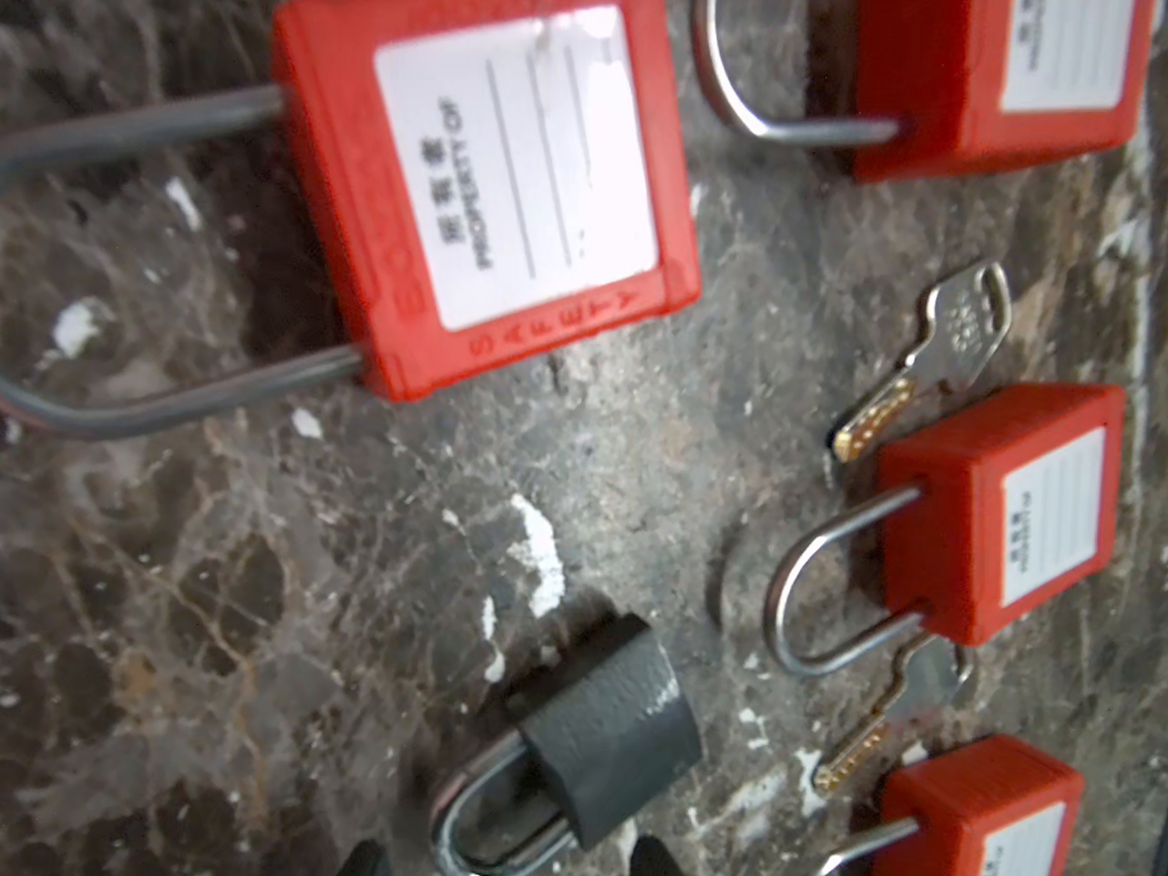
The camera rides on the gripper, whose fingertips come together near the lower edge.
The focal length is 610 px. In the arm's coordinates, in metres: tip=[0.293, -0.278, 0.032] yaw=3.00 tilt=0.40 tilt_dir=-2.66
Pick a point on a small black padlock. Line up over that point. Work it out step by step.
Small black padlock: pixel (604, 732)
Where the gripper would land: (476, 821)
Offset right in the image ~ 0.021 m
Offset up in the image ~ 0.015 m
Image right, in the arm's axes = (cos(yaw), sin(yaw)) = (cos(3.00), sin(3.00)) = (-0.990, 0.141)
Image up, in the arm's axes = (-sin(yaw), cos(yaw)) = (-0.141, -0.990)
Move = offset right * image right + offset up * image up = 0.021 * (-0.990, 0.141) + 0.015 * (-0.141, -0.990) = (-0.023, -0.012) m
Target = tip + move = (0.293, -0.278) + (-0.023, -0.012) = (0.270, -0.290) m
Distance to move = sqrt((-0.023)**2 + (-0.012)**2) = 0.026 m
Already lined up (within 0.02 m)? 0.026 >= 0.02, so no
